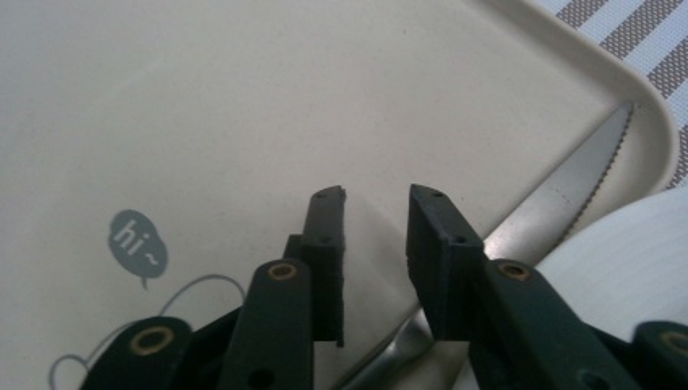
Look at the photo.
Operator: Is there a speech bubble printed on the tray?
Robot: Yes, a grey speech bubble is printed on the tray.
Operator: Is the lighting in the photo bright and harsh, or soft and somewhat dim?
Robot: Soft and somewhat dim
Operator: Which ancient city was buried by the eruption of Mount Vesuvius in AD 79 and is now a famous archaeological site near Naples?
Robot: Pompeii
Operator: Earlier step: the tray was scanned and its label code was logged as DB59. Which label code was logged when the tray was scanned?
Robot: DB59
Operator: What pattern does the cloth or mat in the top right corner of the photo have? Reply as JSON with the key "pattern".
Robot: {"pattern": "striped"}
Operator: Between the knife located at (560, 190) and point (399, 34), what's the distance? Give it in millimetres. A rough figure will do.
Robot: 92
